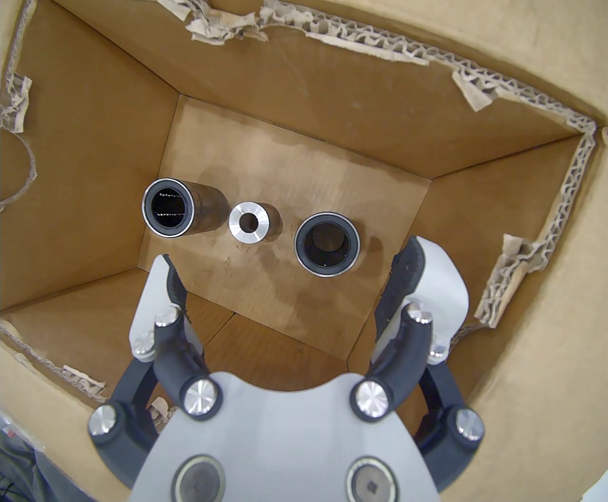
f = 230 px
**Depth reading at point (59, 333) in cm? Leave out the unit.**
15.6

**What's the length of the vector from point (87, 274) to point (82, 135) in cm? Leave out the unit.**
13.4

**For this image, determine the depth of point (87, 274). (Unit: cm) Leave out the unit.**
21.8

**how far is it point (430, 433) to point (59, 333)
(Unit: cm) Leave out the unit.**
23.7

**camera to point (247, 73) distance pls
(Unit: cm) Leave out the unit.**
14.4

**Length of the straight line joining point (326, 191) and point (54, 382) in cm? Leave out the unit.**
25.6

